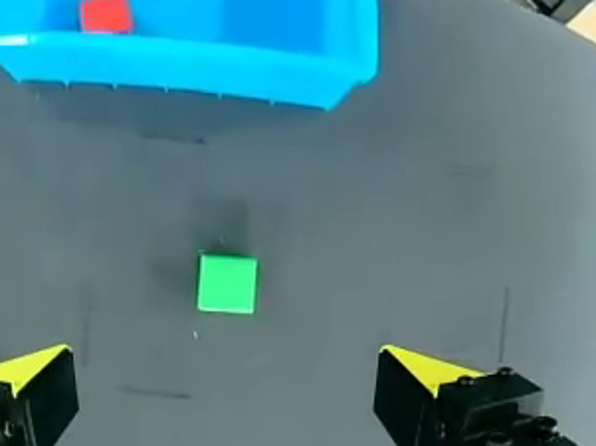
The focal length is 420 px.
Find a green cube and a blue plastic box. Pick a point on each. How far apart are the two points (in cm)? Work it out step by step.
Green cube: at (226, 282), depth ≈ 21.8 cm
Blue plastic box: at (167, 72), depth ≈ 22.6 cm
Offset in the image plane ≈ 12.1 cm
Depth offset = 22.6 − 21.8 = 0.8 cm
Straight-line distance = √(offset in the image plane² + depth offset²) = √(12.1² + 0.8²) = 12.1 cm
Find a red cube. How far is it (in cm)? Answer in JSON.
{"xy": [103, 12], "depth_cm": 22.6}
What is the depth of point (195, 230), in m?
0.247
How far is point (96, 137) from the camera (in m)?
0.246
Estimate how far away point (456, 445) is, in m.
0.065
